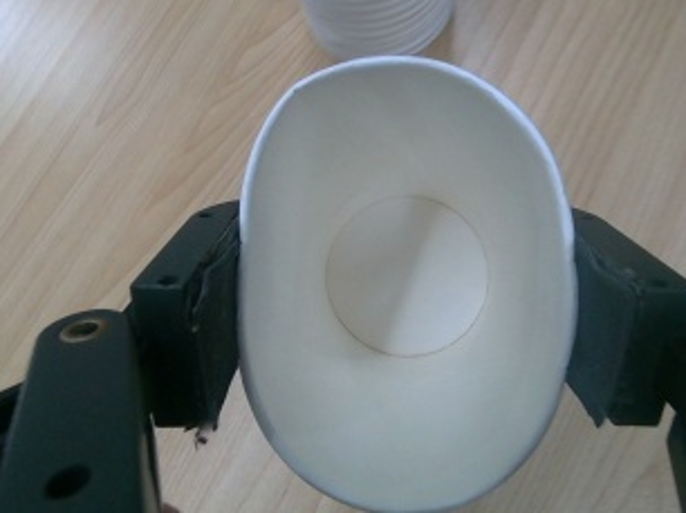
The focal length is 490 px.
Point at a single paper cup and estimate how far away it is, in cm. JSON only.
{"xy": [409, 276], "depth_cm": 12.7}
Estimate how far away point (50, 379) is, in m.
0.060
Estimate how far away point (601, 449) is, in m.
0.173
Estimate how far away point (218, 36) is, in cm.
25.0
